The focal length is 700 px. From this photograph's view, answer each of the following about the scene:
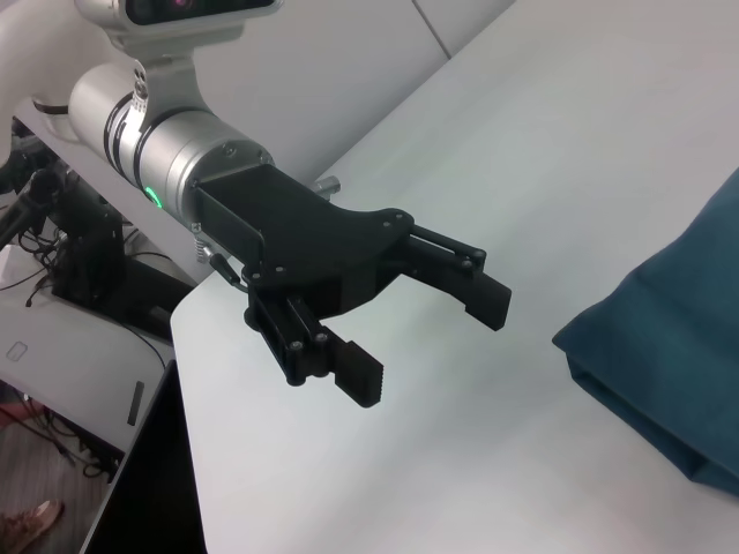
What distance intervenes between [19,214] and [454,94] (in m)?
1.471

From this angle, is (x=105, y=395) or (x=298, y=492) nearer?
(x=298, y=492)

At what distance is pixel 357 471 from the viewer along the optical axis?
0.433m

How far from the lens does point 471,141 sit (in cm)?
63.0

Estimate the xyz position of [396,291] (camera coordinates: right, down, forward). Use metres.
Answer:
(0.015, 0.009, 0.540)

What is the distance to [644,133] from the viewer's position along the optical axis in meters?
0.482

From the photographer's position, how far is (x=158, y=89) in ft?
1.181

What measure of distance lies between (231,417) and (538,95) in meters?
0.378

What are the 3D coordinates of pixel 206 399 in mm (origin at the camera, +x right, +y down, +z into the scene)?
(-150, 106, 616)

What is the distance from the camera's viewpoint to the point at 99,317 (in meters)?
1.940

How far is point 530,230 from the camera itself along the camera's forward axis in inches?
19.18

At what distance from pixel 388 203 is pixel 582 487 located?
37.1cm

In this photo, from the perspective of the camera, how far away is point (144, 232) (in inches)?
32.02

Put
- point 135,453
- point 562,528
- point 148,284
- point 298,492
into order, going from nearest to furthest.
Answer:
point 562,528, point 298,492, point 135,453, point 148,284

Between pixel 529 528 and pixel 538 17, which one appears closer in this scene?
pixel 529 528

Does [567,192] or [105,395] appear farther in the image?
[105,395]

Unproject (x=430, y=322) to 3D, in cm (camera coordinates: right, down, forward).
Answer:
(3.7, 3.0, 48.8)

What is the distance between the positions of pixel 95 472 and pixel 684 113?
2402 mm

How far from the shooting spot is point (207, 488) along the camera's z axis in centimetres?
52.3

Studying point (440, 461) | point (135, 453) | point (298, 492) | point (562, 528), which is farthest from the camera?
point (135, 453)

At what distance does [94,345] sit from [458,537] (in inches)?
71.40

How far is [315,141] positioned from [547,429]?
0.521 metres

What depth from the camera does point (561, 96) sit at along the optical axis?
584 mm
